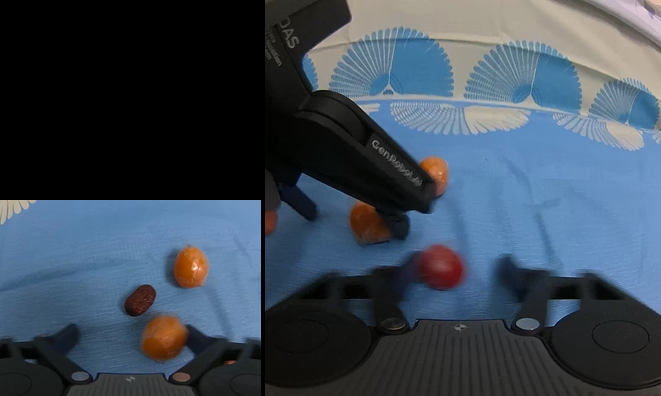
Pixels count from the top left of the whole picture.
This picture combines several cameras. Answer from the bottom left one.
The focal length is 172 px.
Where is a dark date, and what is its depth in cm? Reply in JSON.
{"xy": [140, 300], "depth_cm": 14.9}
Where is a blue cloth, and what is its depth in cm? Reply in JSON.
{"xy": [68, 269], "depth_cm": 17.2}
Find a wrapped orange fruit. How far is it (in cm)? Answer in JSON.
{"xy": [163, 339], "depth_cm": 12.2}
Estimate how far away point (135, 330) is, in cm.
15.3
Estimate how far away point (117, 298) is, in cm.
16.3
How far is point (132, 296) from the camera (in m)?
0.152
